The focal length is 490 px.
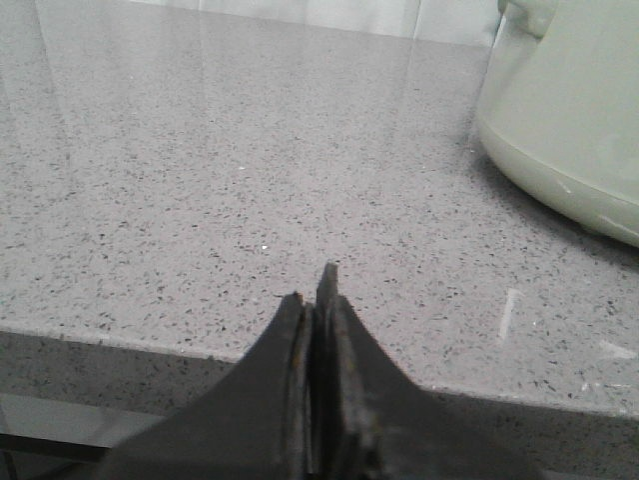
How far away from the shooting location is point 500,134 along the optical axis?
11.58 inches

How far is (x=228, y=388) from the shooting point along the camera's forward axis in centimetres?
7.0

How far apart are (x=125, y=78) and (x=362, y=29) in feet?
1.353

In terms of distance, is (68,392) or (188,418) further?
(68,392)

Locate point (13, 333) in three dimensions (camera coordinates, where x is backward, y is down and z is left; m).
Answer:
(-0.182, 0.043, 0.113)

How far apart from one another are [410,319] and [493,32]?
63.8cm

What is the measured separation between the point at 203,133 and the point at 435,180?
0.167m

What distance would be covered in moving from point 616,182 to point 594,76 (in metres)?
0.052

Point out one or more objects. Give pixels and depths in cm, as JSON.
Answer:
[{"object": "pot", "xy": [569, 119], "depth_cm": 25.1}]

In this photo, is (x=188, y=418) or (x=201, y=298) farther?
(x=201, y=298)

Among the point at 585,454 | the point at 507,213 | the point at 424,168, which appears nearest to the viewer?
the point at 585,454

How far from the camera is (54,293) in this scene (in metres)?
0.200

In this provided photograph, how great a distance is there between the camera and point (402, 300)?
217mm

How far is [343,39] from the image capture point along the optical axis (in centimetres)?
67.8

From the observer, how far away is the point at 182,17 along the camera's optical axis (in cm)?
69.1

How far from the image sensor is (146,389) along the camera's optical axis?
0.622ft

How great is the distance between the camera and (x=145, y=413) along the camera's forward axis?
7.70 inches

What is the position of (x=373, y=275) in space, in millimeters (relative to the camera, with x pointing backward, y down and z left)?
(-231, 27, -25)
